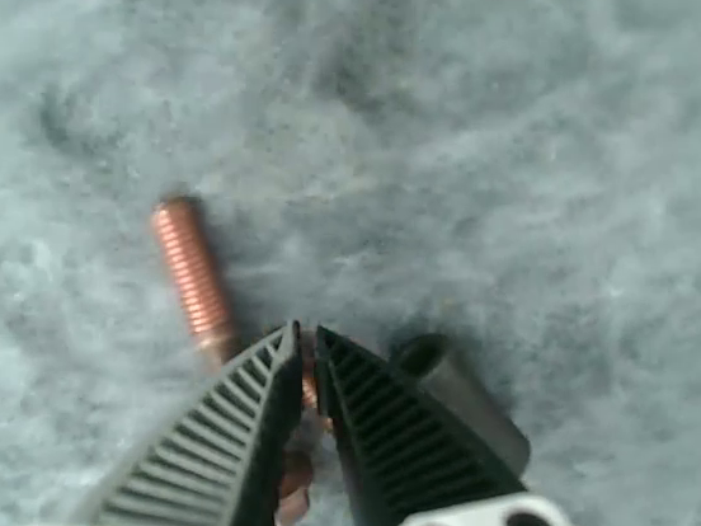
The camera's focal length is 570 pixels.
Estimate how far from the lens the loose sleeve located at 459,391 is.
Answer: 4.7 in.
Estimate how far from the lens pixel 346,61 is.
Answer: 4.5 in.
Estimate how far from the lens pixel 695,111 is.
Answer: 4.6 in.
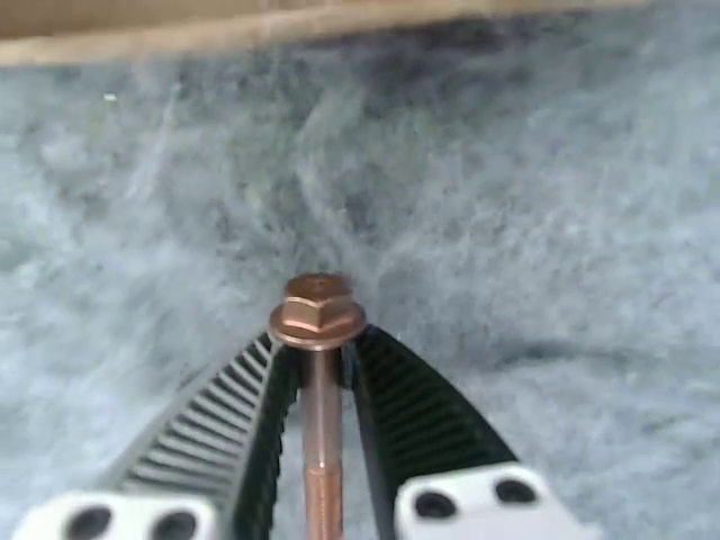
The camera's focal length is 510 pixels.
Estimate how far from the lens the copper bolt located at 320,317 is.
Answer: 4.2 in.
Estimate how far from the lens pixel 338,267 is.
Answer: 4.8 in.
Estimate how far from the lens the cardboard box located at 336,23 is.
Answer: 4.0 in.
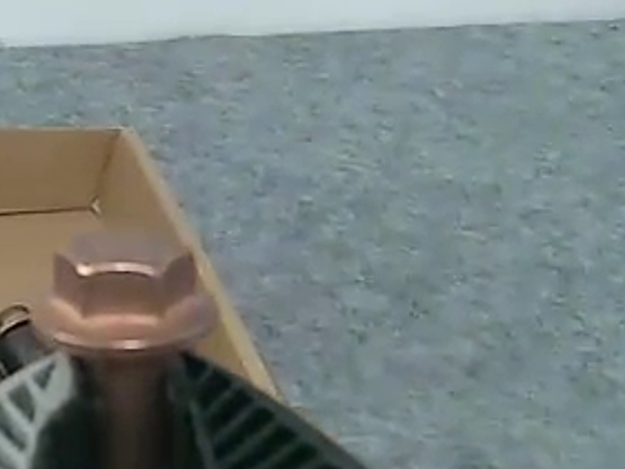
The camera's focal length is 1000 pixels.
Estimate how far from the lens pixel 428,36 is.
Answer: 23.4 in.
Estimate how far from the lens the bolt located at 121,305 is.
Answer: 4.4 in.
Estimate how far from the lens pixel 1,205 is.
Answer: 14.1 in.
